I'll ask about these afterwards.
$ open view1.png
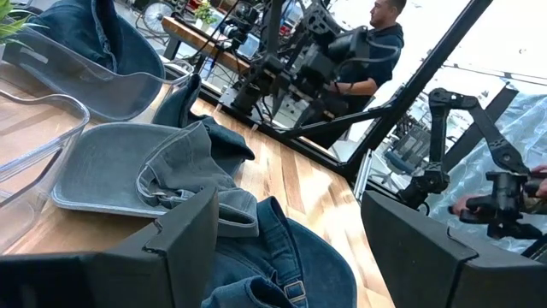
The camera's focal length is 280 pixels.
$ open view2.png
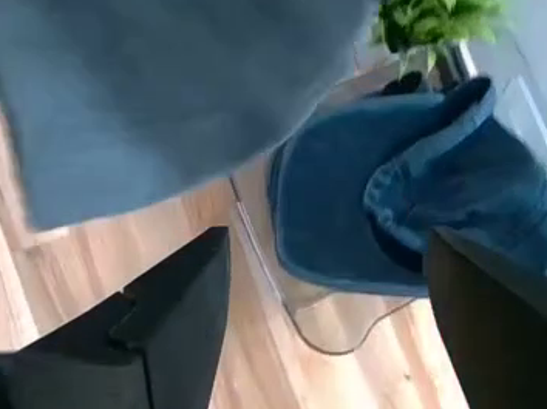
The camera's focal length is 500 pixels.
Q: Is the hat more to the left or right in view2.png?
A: Right
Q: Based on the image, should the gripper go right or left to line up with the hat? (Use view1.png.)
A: Left
